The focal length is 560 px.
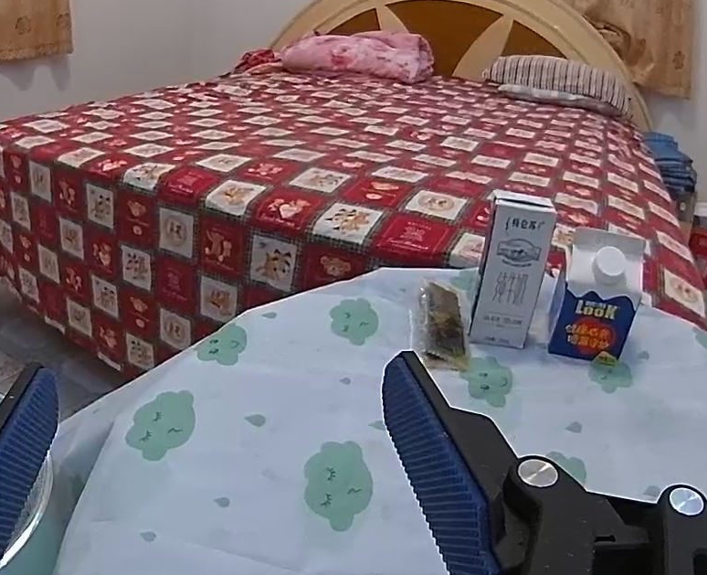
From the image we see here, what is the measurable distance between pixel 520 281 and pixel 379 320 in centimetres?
13.2

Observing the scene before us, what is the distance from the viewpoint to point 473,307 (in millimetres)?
510

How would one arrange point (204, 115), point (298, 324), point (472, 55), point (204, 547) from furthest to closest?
point (472, 55), point (204, 115), point (298, 324), point (204, 547)

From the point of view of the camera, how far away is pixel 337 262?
769 millimetres

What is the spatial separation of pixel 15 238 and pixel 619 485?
1.30m

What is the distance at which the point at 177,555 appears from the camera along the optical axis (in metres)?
0.27

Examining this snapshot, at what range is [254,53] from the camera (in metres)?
2.41

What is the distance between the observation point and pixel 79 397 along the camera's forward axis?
4.034ft

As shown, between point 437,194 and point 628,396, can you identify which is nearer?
point 628,396

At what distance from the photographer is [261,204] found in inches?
32.18

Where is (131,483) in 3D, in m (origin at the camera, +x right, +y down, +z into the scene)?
(-0.125, 0.121, 0.305)

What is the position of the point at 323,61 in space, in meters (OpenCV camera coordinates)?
(-0.100, -0.950, 2.263)

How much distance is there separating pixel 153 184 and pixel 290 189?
0.24 m

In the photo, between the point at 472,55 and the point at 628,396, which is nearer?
the point at 628,396

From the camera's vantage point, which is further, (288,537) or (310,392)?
(310,392)

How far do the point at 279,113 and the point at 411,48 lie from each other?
115.1 cm

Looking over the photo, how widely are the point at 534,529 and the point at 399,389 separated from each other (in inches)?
1.82

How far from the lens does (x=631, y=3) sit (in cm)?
206.3

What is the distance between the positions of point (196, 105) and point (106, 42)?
4.538 ft

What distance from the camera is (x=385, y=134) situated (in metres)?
1.28

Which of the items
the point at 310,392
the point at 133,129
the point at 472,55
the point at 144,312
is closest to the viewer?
the point at 310,392

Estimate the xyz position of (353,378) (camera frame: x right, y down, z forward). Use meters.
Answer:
(0.001, 0.070, 0.438)

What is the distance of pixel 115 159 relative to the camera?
96.2 cm
